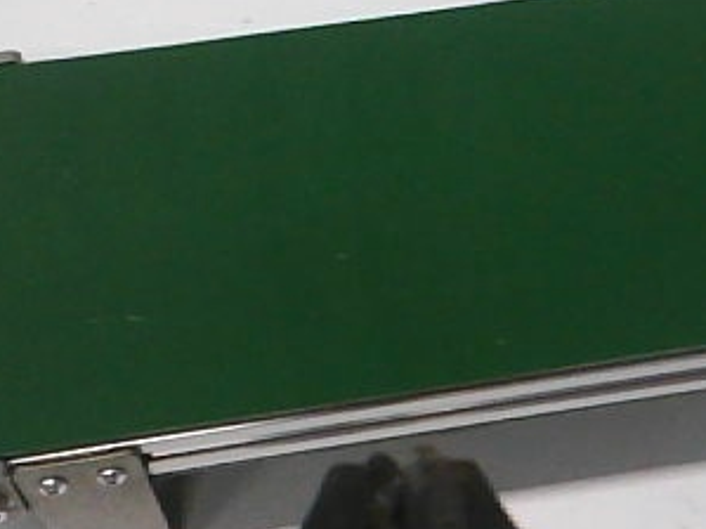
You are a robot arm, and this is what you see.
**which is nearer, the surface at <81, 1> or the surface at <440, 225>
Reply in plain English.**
Depth-wise, of the surface at <81, 1> and the surface at <440, 225>, the nearer is the surface at <440, 225>.

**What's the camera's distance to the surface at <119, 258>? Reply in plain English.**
In this image, the depth of the surface at <119, 258> is roughly 13.6 inches.

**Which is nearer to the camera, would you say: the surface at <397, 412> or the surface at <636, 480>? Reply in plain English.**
In the depth comparison of the surface at <397, 412> and the surface at <636, 480>, the closer one is the surface at <397, 412>.

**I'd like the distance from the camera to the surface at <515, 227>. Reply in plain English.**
As far as I can tell, the surface at <515, 227> is 13.5 inches from the camera.

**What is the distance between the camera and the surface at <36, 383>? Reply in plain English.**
From the lens, the surface at <36, 383> is about 12.7 inches away.

